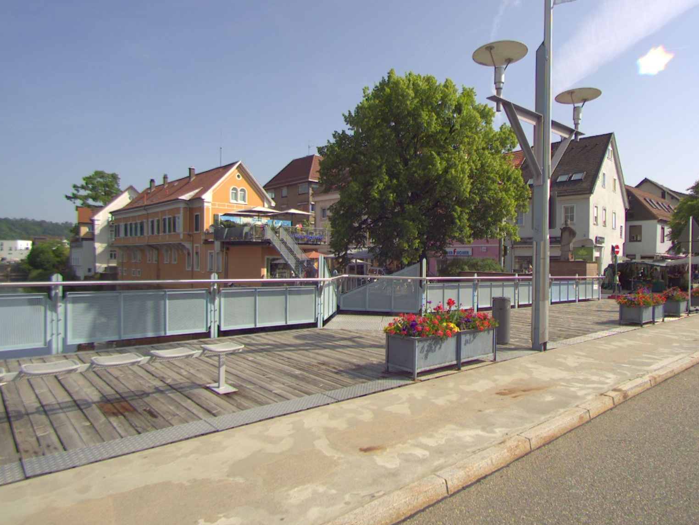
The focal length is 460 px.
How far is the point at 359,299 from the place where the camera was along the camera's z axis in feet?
38.7

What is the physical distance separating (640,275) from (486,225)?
19.9m

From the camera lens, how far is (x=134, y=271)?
2455 inches

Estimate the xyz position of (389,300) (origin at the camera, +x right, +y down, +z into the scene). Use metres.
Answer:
(1.04, 0.93, 11.71)

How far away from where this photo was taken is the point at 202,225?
47.1 m

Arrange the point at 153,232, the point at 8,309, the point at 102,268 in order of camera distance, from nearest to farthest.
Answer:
the point at 8,309, the point at 153,232, the point at 102,268

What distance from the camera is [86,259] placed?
3253 inches

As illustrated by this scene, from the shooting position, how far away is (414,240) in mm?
24060

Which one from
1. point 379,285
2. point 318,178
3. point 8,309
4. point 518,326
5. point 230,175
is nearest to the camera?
point 8,309

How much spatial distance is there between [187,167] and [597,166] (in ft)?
146

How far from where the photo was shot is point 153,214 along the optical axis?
53794 mm

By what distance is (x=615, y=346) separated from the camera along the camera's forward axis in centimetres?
764

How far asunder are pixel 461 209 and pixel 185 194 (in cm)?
3291

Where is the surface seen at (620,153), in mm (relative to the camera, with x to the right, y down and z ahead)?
(24937, -9626, 40333)

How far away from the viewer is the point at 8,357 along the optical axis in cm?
635

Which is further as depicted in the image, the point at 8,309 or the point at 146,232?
the point at 146,232

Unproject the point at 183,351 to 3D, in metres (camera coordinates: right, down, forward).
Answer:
(-17.87, 9.23, 50.59)

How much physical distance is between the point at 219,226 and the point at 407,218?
79.4ft

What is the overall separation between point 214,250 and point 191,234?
5.46 metres

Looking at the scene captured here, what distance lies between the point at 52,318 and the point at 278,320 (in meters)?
3.62

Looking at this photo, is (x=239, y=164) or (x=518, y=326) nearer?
(x=518, y=326)

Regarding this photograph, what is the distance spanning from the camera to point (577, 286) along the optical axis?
56.5 feet

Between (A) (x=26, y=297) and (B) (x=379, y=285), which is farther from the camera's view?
(B) (x=379, y=285)
